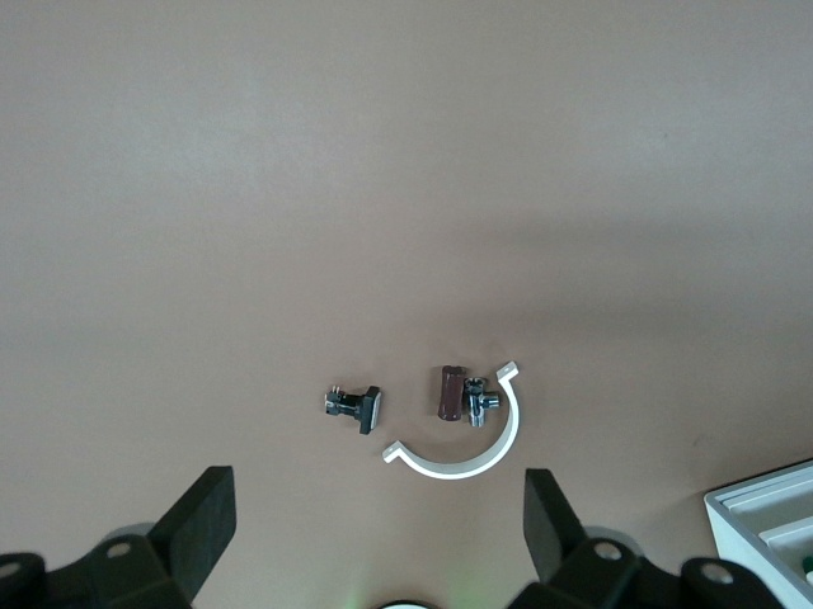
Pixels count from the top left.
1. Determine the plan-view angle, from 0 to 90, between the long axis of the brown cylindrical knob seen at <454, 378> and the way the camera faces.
8 degrees.
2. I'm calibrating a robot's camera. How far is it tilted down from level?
76 degrees.
